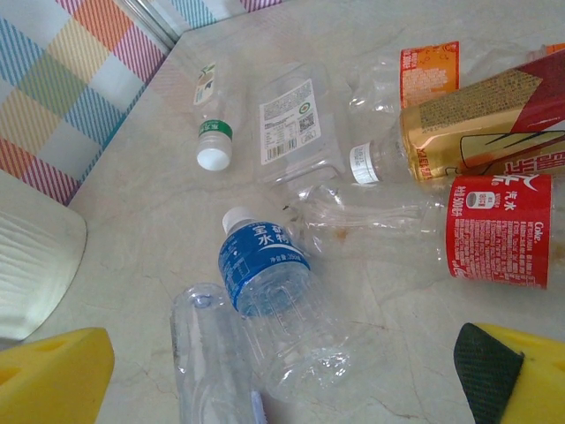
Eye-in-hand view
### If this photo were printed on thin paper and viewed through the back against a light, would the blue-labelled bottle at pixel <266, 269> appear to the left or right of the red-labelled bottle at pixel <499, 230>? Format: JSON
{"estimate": "right"}

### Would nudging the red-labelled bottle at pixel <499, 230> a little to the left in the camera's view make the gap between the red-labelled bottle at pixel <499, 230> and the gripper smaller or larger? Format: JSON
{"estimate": "smaller"}

